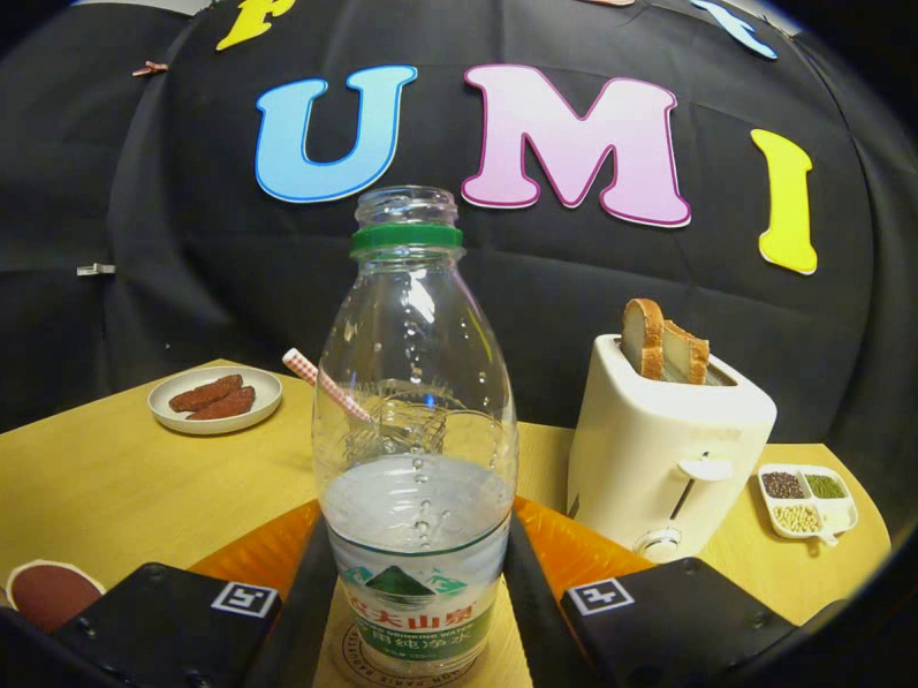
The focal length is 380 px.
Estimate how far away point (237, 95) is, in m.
0.567
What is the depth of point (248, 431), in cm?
42.2
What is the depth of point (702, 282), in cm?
42.2
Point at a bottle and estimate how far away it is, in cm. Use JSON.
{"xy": [415, 439], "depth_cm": 9.0}
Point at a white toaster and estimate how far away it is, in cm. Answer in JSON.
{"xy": [670, 433], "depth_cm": 16.6}
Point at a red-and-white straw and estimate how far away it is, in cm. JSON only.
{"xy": [297, 362], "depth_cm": 26.3}
